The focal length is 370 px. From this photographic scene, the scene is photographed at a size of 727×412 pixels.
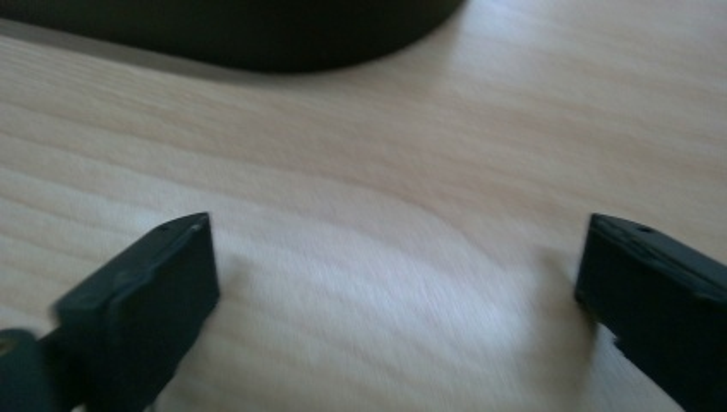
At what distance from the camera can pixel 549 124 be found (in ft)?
0.46

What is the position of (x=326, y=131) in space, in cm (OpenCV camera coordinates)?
(-1.3, -2.8, 13.7)

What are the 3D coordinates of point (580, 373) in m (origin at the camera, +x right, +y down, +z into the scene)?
(0.057, 0.044, 0.097)

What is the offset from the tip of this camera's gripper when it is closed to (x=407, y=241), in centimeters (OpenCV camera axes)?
(0.6, 0.3, 0.8)

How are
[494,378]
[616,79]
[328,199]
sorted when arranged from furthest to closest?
[616,79] → [328,199] → [494,378]

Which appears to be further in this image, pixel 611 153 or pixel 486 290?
pixel 611 153

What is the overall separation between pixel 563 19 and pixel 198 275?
178mm

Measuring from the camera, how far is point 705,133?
14.0 cm

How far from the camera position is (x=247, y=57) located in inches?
5.57

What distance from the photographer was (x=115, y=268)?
0.07m

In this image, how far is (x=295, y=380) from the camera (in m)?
0.10

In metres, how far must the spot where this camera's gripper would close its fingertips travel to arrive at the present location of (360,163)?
0.03

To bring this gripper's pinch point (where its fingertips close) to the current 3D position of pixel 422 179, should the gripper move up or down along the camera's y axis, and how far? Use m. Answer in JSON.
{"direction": "up", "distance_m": 0.018}

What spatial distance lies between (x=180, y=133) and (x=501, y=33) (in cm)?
13.7

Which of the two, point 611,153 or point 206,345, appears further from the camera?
point 611,153

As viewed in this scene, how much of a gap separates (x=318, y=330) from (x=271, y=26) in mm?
103

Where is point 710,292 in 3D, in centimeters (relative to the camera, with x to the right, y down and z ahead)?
(5.9, 1.5, 6.3)

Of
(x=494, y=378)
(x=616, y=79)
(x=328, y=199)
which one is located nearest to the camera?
(x=494, y=378)

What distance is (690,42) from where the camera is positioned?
0.522 feet

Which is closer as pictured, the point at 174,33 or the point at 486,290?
the point at 486,290

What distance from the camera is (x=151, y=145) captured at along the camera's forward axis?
0.13 m

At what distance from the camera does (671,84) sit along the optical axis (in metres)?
0.15

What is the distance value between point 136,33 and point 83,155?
0.169 feet

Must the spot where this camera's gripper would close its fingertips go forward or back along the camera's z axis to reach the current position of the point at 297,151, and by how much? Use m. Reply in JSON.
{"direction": "forward", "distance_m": 0.021}

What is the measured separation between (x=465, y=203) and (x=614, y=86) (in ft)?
0.28

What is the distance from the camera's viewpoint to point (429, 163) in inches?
5.20

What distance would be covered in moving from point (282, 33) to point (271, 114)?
28 millimetres
